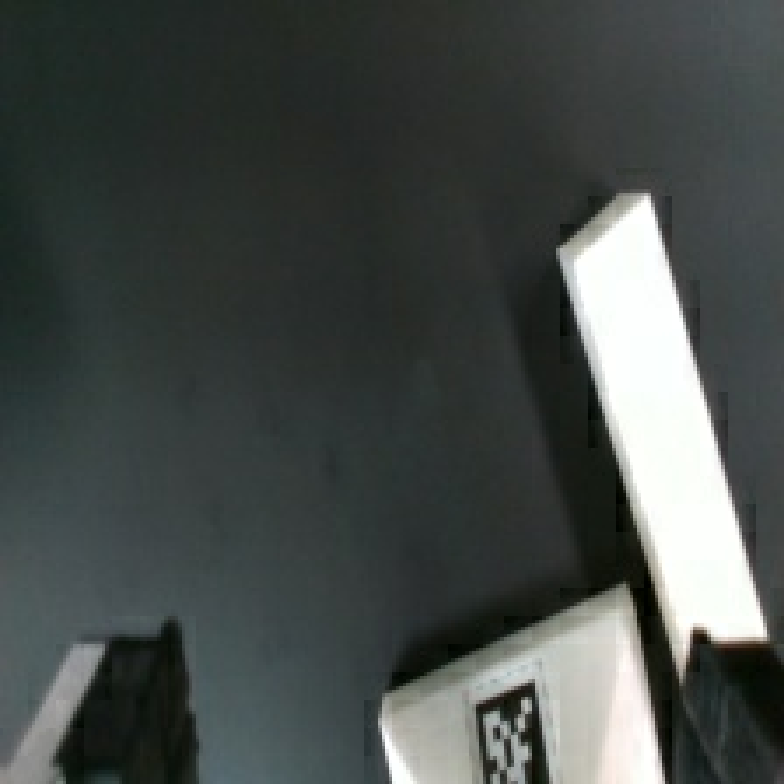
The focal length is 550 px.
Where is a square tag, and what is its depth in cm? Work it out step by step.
Position in the image: (526, 712)
Edges: (475, 729), (551, 721)
Size in the image = sqrt((551 - 475)^2 + (729 - 721)^2) = 76 px
Physical size: about 2.4 cm
Distance = focal length * physical size / size in the image = 550 * 2.4 / 76 = 17.4 cm
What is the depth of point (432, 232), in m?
0.176
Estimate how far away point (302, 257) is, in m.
0.182
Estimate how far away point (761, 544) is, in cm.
17.3
